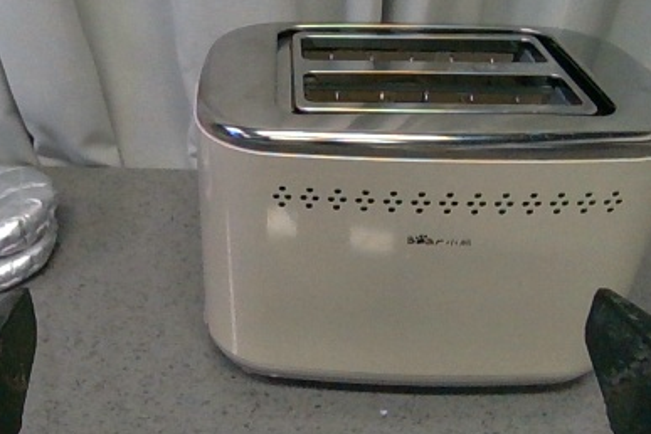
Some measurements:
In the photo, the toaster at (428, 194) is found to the right of the gripper.
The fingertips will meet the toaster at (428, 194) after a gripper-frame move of 0.079 m right, 0.106 m down and 0.191 m forward.
